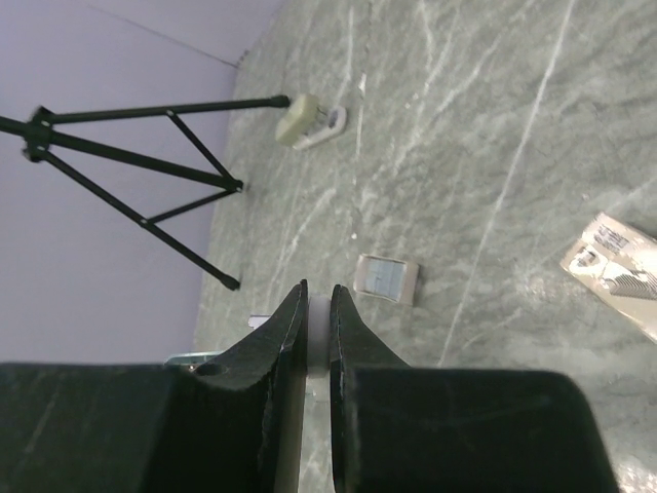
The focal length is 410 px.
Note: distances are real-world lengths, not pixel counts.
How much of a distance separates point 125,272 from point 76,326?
0.400 ft

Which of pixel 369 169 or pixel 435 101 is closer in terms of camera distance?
pixel 435 101

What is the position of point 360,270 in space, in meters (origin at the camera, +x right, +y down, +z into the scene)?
(0.021, 0.022, 0.337)

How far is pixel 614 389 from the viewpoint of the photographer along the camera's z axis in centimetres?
17.5

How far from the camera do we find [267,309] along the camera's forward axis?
0.505 m

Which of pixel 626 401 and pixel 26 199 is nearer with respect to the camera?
pixel 626 401

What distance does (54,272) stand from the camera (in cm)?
70.4

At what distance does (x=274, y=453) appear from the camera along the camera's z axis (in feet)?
0.202

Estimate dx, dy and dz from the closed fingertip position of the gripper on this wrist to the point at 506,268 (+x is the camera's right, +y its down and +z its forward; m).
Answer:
(0.103, -0.005, 0.082)

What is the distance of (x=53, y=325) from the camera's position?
69.6 centimetres

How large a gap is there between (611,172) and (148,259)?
775mm

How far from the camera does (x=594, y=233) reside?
178 mm

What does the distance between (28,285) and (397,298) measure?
27.39 inches

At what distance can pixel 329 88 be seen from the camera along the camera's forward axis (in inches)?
18.68

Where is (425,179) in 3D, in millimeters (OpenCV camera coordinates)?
(67, -49, 304)

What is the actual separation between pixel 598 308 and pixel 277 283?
362mm

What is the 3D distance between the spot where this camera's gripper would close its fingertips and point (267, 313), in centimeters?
36.9

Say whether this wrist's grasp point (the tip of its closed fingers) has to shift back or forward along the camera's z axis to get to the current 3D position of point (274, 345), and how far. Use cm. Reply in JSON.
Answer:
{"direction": "back", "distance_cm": 6.1}

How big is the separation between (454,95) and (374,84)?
11.8cm

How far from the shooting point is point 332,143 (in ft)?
1.452

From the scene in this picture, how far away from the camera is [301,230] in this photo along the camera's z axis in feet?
1.527

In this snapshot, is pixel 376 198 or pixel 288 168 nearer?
pixel 376 198

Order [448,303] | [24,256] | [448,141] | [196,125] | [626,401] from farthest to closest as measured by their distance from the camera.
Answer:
[196,125] > [24,256] > [448,141] > [448,303] > [626,401]

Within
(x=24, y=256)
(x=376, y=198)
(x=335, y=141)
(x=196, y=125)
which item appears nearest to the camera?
(x=376, y=198)

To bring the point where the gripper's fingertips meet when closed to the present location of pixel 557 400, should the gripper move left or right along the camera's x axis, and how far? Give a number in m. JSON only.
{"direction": "right", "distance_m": 0.023}

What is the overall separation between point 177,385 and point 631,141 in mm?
225

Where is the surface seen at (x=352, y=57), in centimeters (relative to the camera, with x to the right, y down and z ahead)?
(1.8, -20.5, 44.1)
